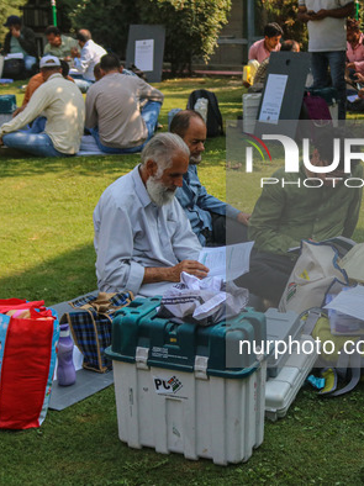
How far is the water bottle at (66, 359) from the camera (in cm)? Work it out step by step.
Endpoints: (63, 323), (66, 386)
Actual size ≈ 32.7 cm
Size in pixels = √((66 - 63)² + (386 - 323)²) = 63 px
Focal length ≈ 780 px
Distance from the camera = focal length × actual size / size in pixels = 780 × 32.7 / 63 = 404.9 cm
